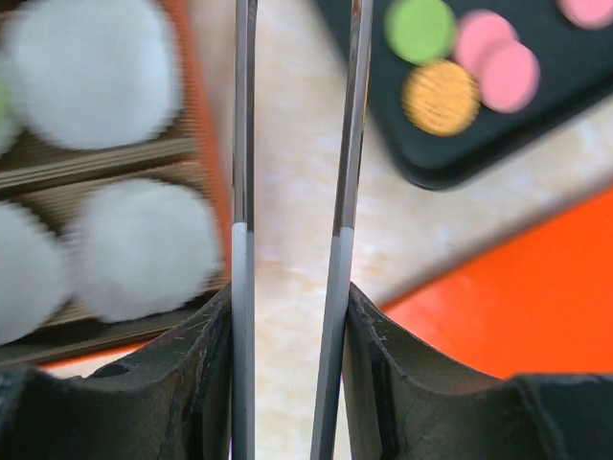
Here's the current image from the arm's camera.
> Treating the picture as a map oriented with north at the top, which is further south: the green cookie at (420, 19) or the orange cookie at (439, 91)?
The orange cookie
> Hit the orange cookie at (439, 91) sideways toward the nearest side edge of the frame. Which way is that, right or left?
Right
